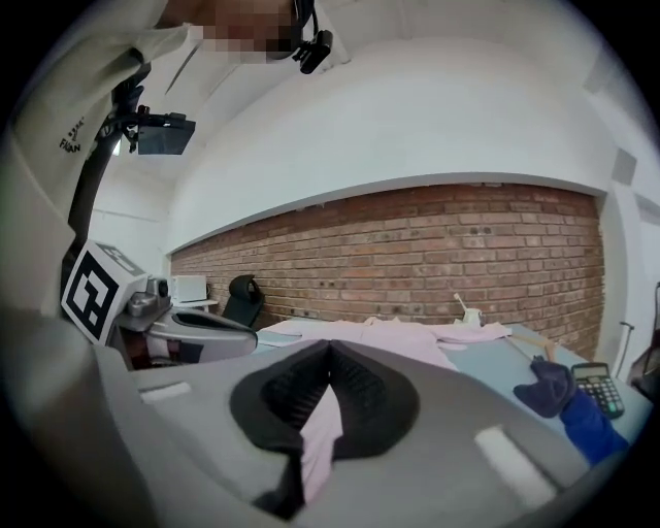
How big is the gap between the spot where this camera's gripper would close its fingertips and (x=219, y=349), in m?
0.10

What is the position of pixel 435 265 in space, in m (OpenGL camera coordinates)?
(0.480, -0.010, -0.635)

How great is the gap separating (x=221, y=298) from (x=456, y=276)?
1823mm

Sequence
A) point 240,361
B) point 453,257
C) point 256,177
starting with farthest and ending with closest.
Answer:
point 256,177 > point 453,257 > point 240,361

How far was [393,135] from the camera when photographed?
1.961 feet

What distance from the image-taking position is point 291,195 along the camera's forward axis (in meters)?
0.83

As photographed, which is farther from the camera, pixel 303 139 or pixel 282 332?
pixel 303 139

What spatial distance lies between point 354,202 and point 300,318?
74.5cm

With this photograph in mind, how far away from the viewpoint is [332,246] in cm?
85.6

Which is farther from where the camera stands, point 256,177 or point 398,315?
point 256,177

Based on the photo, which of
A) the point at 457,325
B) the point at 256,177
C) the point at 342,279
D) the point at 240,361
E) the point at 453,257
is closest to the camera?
the point at 240,361

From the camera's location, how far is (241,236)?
1.22 metres

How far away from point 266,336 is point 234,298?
0.62 meters

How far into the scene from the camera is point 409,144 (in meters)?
0.57

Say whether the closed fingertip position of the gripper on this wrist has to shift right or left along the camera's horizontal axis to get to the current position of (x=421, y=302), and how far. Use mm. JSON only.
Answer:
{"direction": "right", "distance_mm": 425}

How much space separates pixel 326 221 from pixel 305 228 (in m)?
0.14

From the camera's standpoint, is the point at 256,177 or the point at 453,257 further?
the point at 256,177

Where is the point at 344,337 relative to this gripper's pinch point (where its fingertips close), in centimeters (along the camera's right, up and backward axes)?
(5.9, -23.0, -44.8)

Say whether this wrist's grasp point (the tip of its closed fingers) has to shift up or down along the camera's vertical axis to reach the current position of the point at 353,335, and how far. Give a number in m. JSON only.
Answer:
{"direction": "down", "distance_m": 0.228}

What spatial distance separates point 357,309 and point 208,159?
2496mm

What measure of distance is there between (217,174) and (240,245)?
0.92m

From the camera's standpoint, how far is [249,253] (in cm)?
115.8

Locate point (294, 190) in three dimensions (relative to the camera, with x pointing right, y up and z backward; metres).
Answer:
(-0.208, 0.415, -0.821)

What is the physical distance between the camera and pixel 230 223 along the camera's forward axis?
108.7cm

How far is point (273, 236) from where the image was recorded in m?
1.05

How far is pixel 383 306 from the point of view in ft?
2.37

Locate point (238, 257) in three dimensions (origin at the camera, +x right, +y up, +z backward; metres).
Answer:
(-0.793, 0.052, -1.218)
